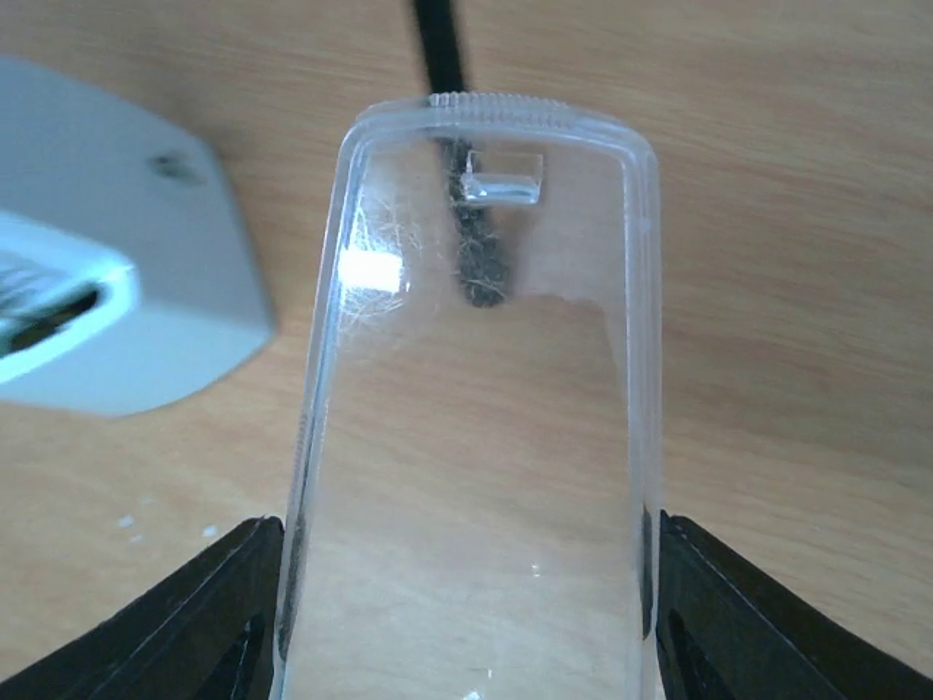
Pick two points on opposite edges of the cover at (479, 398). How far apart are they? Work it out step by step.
Real size ≈ 13.4 cm
Endpoints: (305, 395), (660, 402)
Apparent size = sqrt((660 - 305)^2 + (402 - 395)^2) = 355 px
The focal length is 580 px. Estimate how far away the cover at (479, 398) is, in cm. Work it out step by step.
Depth = focal length * real size / apparent size = 580 * 13.4 / 355 = 21.9 cm
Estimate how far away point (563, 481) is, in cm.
20.2
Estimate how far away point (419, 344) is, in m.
0.220
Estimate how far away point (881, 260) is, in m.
0.184
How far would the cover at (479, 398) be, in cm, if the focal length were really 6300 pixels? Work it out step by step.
Depth = focal length * real size / apparent size = 6300 * 13.4 / 355 = 237.8 cm
